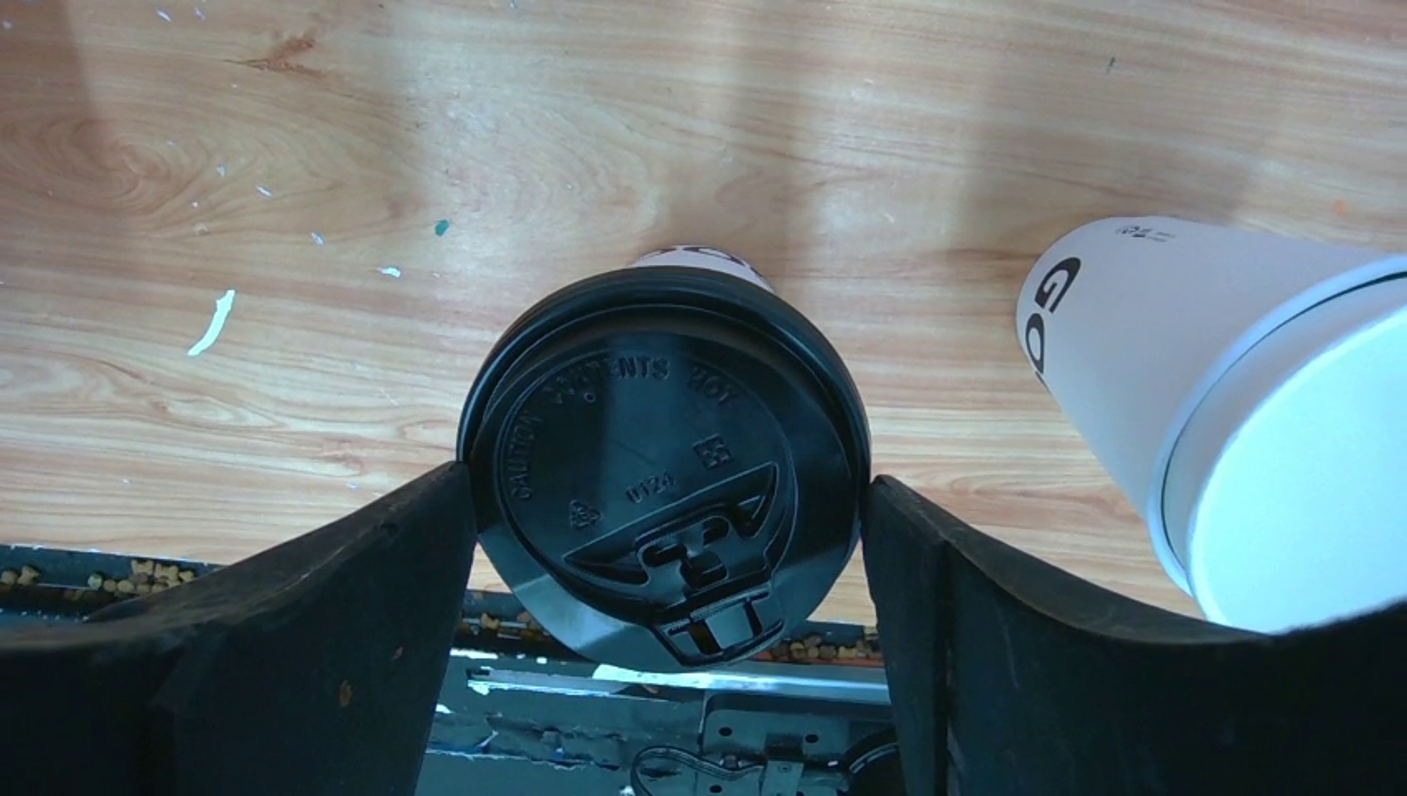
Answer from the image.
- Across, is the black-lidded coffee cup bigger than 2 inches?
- Yes.
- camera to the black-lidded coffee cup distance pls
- About 5.3 inches.
